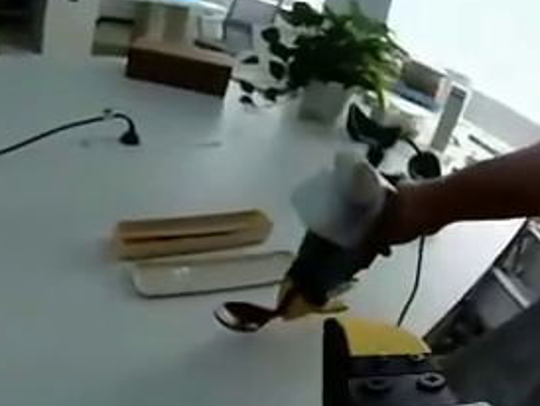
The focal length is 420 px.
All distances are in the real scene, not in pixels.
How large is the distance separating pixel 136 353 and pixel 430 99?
1.989 meters

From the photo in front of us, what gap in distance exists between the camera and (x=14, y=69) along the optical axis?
91.2cm

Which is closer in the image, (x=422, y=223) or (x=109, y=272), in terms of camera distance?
(x=422, y=223)

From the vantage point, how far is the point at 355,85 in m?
1.151

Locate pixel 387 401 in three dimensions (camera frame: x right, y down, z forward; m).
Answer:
(0.031, 0.049, 0.092)

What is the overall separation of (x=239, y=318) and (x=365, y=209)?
17.7 centimetres

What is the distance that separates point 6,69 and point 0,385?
916 millimetres

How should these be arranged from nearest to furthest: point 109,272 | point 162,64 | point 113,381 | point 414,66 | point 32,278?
point 113,381 < point 32,278 < point 109,272 < point 162,64 < point 414,66

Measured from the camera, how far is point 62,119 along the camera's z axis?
2.484 ft

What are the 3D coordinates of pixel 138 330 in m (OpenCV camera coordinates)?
(-0.133, 0.141, 0.419)

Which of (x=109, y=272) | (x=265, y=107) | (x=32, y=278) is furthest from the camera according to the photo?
(x=265, y=107)

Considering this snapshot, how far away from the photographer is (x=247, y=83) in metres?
1.133

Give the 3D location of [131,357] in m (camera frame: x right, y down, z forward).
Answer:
(-0.130, 0.161, 0.386)

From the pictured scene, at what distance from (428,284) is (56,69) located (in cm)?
104.6

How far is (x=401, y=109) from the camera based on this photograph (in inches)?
50.23

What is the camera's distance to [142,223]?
1.762 feet

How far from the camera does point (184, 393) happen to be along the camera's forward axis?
37.3cm

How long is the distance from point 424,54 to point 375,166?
6.587ft

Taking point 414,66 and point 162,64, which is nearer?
point 162,64

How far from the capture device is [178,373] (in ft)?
1.281

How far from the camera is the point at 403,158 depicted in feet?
3.811

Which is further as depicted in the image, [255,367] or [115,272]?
[115,272]

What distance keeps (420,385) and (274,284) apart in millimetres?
464
